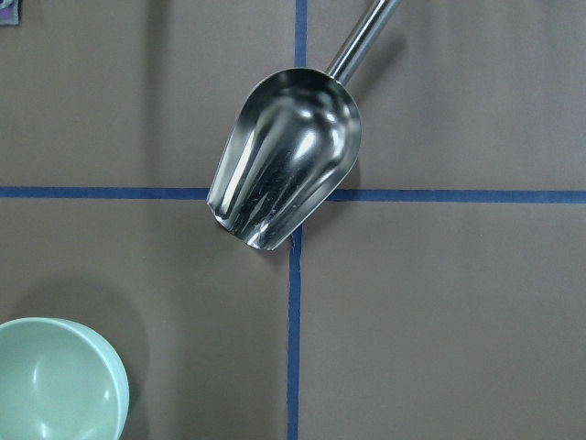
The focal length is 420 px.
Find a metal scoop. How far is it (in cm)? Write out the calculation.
Location: (294, 142)
Edges: (255, 88), (360, 140)
Size in pixels = √((360 − 255)² + (140 − 88)²) = 117 px
Actual size ≈ 9.1 cm
Distance = focal length × actual size ÷ size in pixels = 420 × 9.1 ÷ 117 = 32.7 cm
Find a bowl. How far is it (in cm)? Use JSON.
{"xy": [64, 380], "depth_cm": 37.4}
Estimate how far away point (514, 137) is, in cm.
35.0
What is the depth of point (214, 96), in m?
0.373
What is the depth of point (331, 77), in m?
0.315
